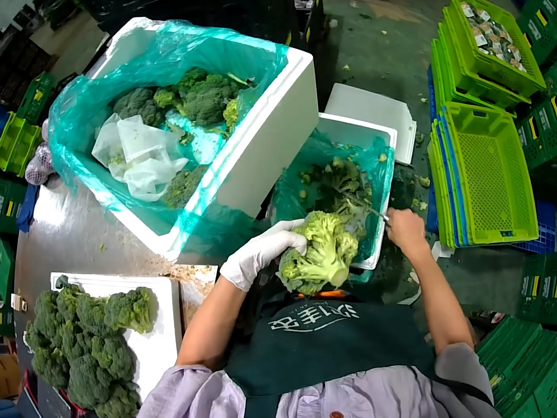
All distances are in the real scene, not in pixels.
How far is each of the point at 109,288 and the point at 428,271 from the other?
0.740 m

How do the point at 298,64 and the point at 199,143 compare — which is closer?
the point at 298,64

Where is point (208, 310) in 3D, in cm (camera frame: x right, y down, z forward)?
(-10.5, 14.9, 36.1)

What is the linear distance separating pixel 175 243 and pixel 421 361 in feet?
1.208

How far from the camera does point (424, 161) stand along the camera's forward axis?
128.6 cm

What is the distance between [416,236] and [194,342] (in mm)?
424

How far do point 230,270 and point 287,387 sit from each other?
19.8 centimetres

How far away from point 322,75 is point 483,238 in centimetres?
126.9

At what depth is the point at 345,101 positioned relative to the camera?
1.378m

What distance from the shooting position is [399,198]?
130.4 cm

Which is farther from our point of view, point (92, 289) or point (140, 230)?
point (92, 289)

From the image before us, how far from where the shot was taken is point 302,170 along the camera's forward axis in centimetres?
108.8

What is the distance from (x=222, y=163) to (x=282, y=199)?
1.870ft

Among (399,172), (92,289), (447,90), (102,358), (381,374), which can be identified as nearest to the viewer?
(381,374)

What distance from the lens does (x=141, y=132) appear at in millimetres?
505

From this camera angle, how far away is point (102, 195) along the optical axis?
0.397 meters

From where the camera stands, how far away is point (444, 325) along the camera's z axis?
0.332m

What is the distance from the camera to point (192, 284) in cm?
57.4

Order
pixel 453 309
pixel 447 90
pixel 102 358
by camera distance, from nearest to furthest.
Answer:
pixel 453 309
pixel 102 358
pixel 447 90

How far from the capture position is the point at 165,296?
1.792ft

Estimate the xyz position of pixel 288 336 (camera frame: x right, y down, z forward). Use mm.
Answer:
(13, 164, 310)

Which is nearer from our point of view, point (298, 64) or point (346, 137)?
point (298, 64)

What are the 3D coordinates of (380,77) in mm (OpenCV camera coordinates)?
(647, -851, 1452)
